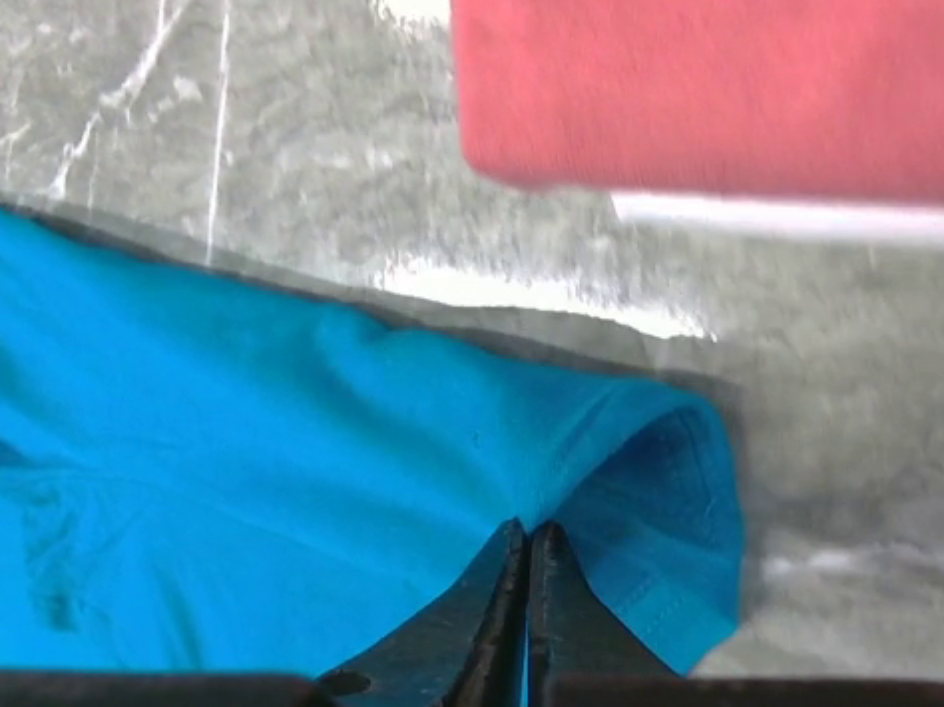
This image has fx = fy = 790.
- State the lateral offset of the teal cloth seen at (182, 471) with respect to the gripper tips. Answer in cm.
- Something like 11.4 cm left.
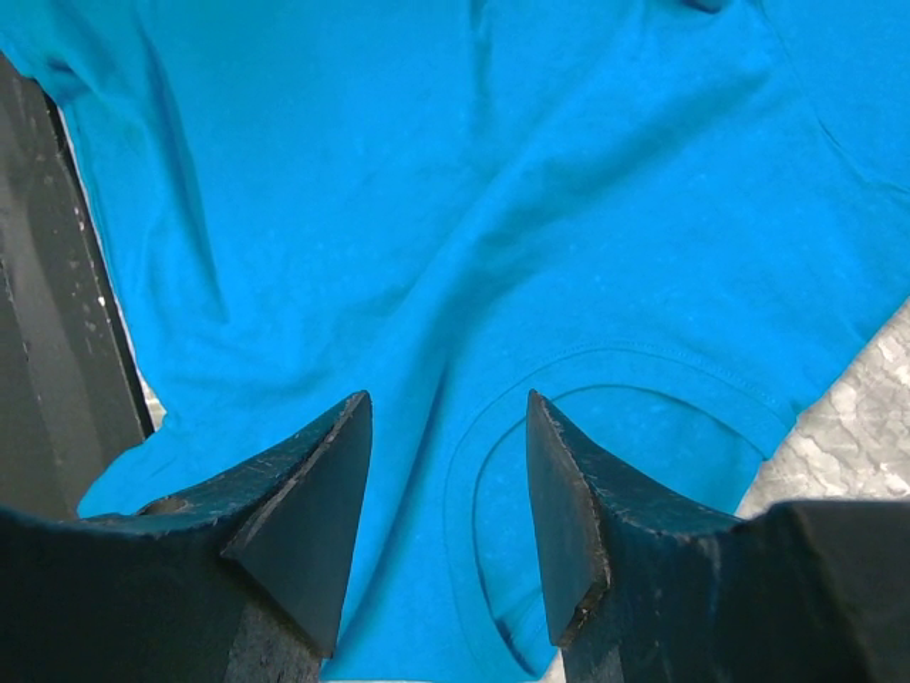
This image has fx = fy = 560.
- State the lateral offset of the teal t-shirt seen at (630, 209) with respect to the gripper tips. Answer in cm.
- Something like 8.6 cm right.
